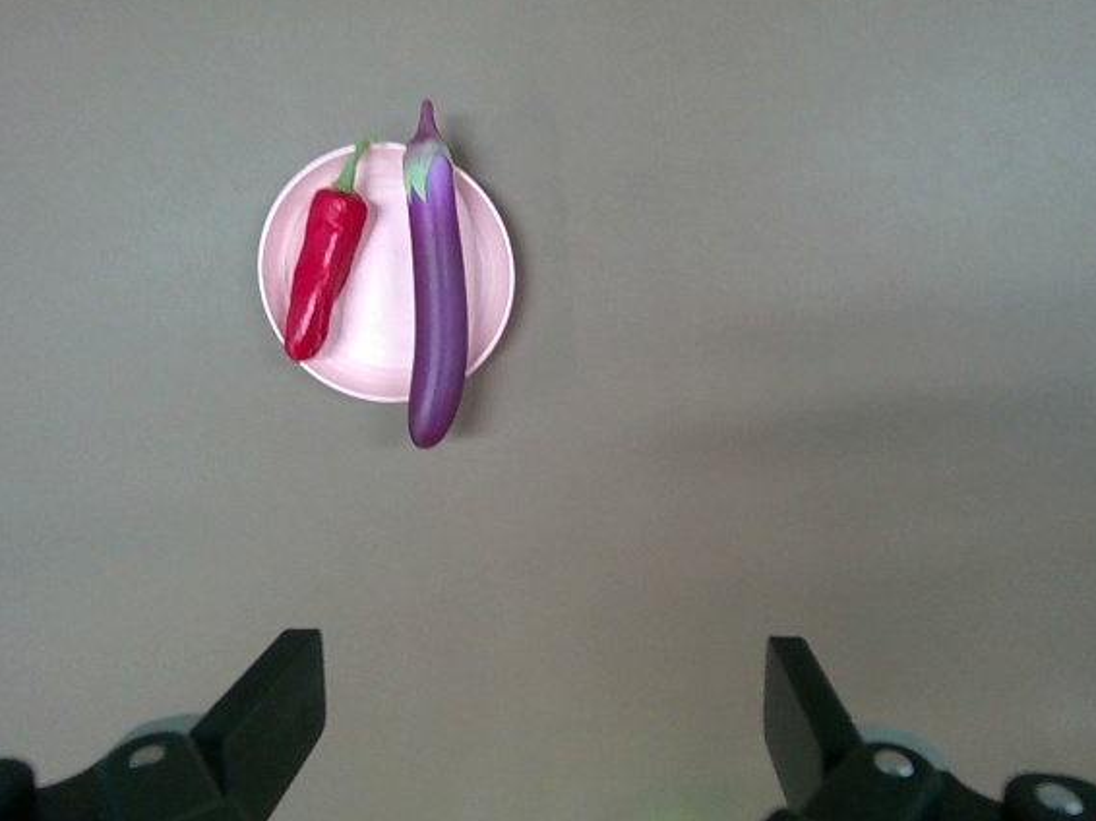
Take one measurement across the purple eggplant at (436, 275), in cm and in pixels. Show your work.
Actual size ≈ 24.2 cm
Edges: (432, 107), (440, 440)
Size in the image = √((440 − 432)² + (440 − 107)²) = 333 px
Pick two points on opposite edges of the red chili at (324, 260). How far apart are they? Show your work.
Actual size ≈ 16.7 cm
Edges: (297, 361), (356, 146)
Size in the image = √((356 − 297)² + (361 − 146)²) = 223 px
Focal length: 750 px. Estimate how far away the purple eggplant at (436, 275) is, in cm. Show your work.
Depth = focal length × actual size ÷ size in the image = 750 × 24.2 ÷ 333 = 54.5 cm
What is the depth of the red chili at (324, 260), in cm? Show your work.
Depth = focal length × actual size ÷ size in the image = 750 × 16.7 ÷ 223 = 56.2 cm
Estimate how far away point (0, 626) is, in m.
0.644
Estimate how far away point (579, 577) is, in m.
0.652
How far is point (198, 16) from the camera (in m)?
0.565
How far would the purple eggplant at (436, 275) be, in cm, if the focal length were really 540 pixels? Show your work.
Depth = focal length × actual size ÷ size in the image = 540 × 24.2 ÷ 333 = 39.2 cm
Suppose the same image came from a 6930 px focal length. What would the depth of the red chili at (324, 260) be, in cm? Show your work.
Depth = focal length × actual size ÷ size in the image = 6930 × 16.7 ÷ 223 = 519.0 cm
